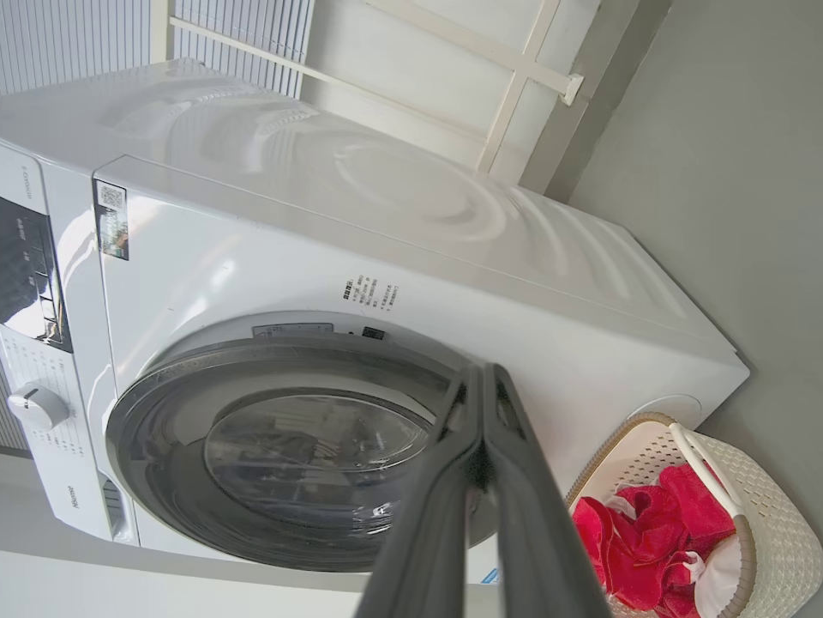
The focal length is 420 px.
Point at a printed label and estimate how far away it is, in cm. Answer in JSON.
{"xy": [371, 293], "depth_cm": 40.0}
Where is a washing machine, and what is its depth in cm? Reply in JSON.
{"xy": [253, 271], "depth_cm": 38.0}
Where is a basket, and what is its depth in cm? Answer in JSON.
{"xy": [653, 445], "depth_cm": 51.3}
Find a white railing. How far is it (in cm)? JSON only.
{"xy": [520, 61], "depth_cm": 108.4}
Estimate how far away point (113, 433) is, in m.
0.406
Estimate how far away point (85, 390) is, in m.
0.446
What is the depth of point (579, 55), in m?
1.154
